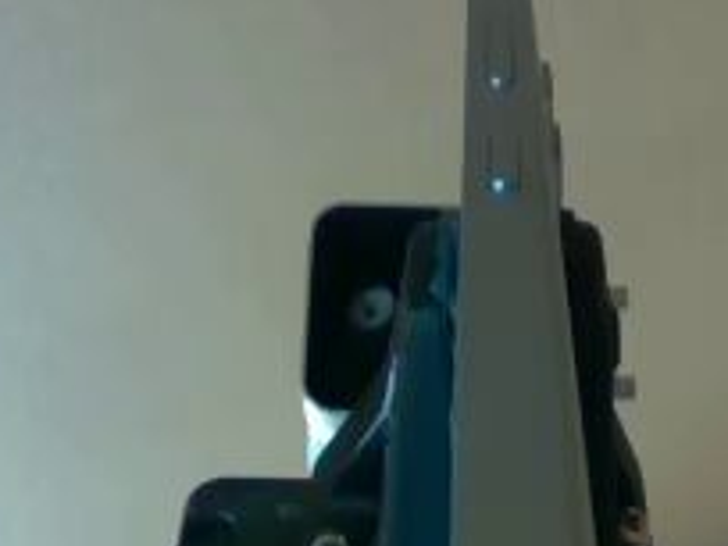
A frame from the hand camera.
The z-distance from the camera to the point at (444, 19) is 19.2 inches.
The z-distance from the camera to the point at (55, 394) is 25.7 inches.
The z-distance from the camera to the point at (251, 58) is 19.5 inches.
